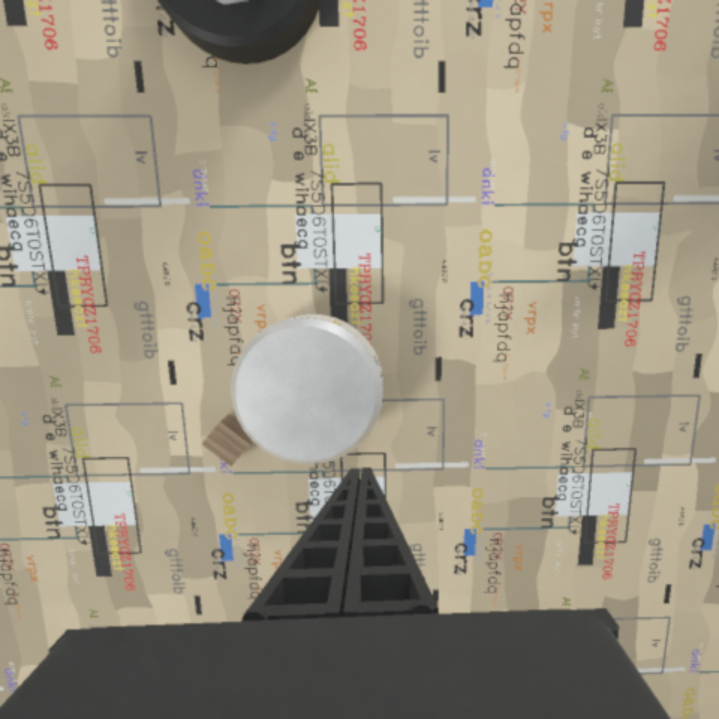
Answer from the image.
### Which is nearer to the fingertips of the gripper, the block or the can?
the can

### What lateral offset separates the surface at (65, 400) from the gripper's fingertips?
19.1 centimeters left

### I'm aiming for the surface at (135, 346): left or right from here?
left

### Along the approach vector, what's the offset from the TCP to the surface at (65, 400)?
8.9 centimeters

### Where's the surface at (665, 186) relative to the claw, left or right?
right

